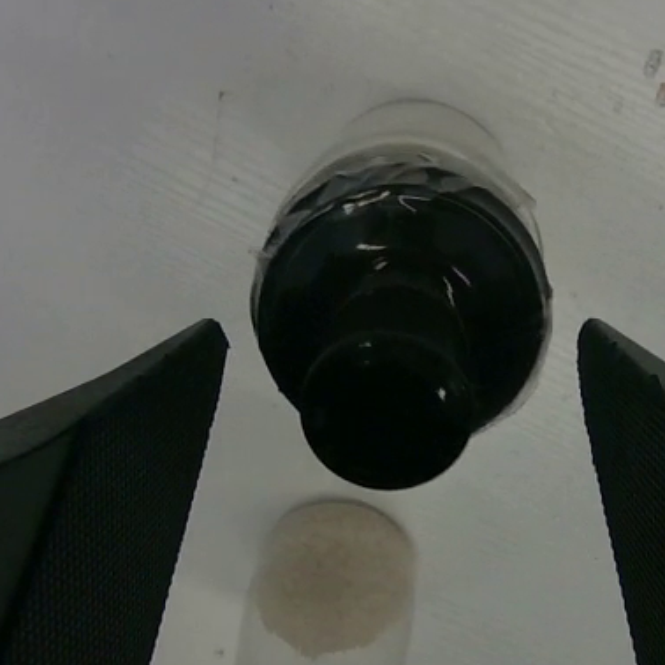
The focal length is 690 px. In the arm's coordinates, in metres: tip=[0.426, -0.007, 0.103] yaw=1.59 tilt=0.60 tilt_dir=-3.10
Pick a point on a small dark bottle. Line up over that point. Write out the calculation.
Small dark bottle: pixel (401, 301)
Going straight down, the gripper lands at: (407, 262)
Offset right in the image ≈ 0.004 m
Offset up in the image ≈ 0.029 m, after correcting for the viewing angle (in raw pixels, the point is below the landing spot)
Image right, in the arm's axes = (cos(yaw), sin(yaw)) = (cos(1.59), sin(1.59)) = (-0.019, 1.000)
Image up, in the arm's axes = (-sin(yaw), cos(yaw)) = (-1.000, -0.019)
Move = offset right * image right + offset up * image up = 0.004 * (-0.019, 1.000) + 0.029 * (-1.000, -0.019) = (-0.029, 0.003) m
Goal = tip + move = (0.426, -0.007) + (-0.029, 0.003) = (0.397, -0.004) m
Distance to move = sqrt((-0.029)^2 + 0.003^2) = 0.029 m
Lined up to begin with (within 0.02 m)? 0.029 >= 0.02, so no
